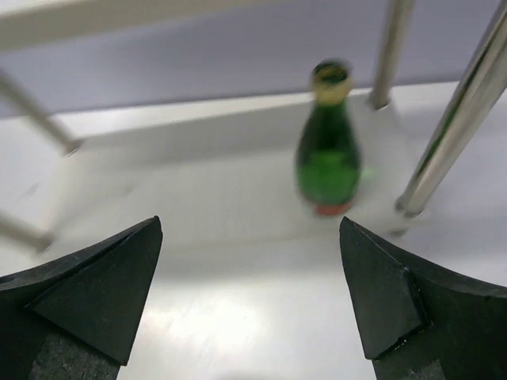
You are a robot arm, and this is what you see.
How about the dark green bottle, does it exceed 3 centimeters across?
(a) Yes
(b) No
a
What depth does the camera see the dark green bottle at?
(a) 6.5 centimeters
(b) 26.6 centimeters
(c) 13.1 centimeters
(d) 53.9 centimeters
b
